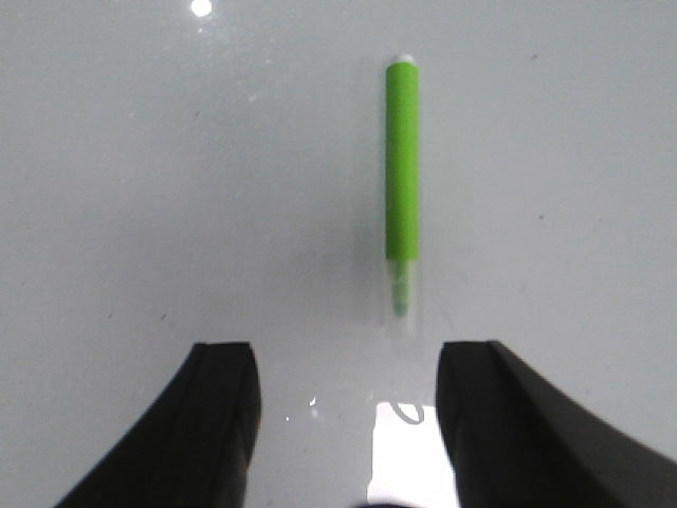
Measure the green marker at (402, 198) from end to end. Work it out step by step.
Real size: about 13.1 cm
Endpoints: (402, 56), (402, 316)
Apparent size = 316 - 56 = 260 px
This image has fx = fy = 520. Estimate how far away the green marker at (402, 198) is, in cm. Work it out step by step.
Distance from the camera = focal length * real size / apparent size = 520 * 13.1 / 260 = 26.2 cm
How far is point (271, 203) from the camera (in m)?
0.259
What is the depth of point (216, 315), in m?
0.253
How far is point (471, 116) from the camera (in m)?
0.264
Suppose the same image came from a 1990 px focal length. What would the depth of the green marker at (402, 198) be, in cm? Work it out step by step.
Distance from the camera = focal length * real size / apparent size = 1990 * 13.1 / 260 = 100.3 cm
